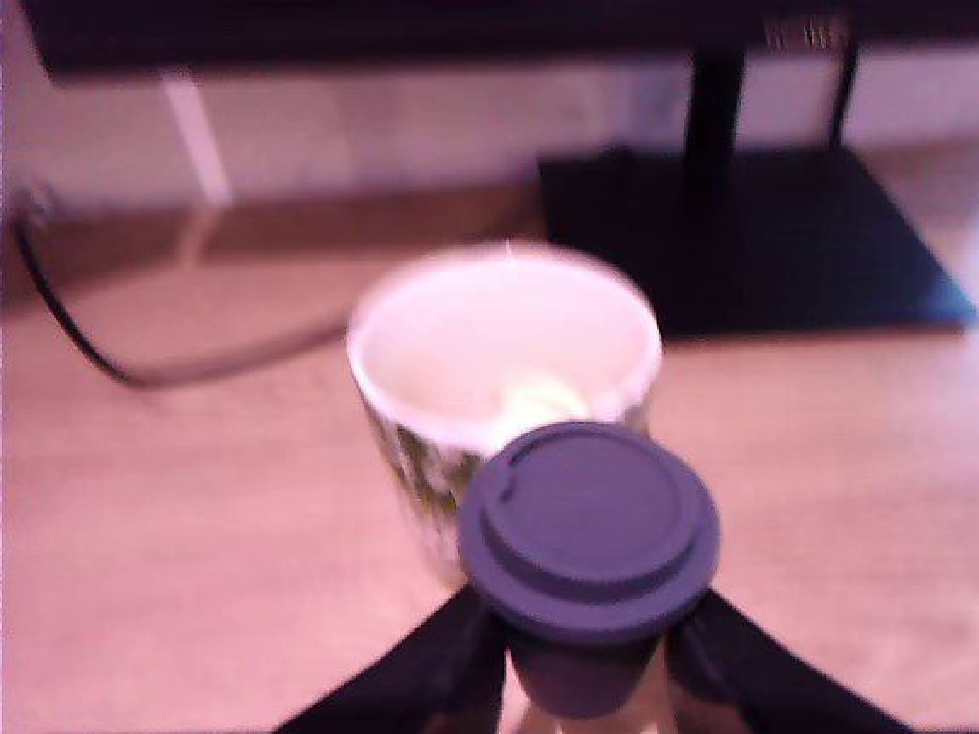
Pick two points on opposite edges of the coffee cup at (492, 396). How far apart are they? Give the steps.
Real span: about 8.2 cm
Edges: (379, 449), (654, 321)
Apparent span = sqrt((654 - 379)^2 + (449 - 321)^2) = 303 px
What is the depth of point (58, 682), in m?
0.218
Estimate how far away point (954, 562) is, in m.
0.241
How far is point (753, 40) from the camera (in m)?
0.287
